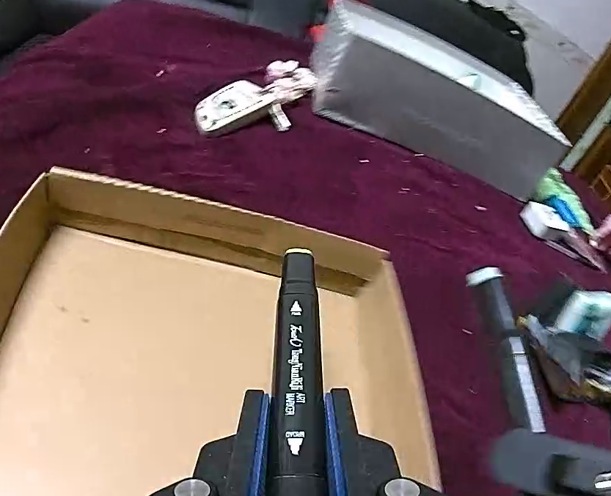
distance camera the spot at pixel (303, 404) About 10.8 cm
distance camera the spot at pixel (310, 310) About 14.3 cm
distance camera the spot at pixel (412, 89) About 40.8 cm
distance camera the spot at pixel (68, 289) About 19.7 cm
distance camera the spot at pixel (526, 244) About 43.6 cm
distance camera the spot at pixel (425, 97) About 41.4 cm
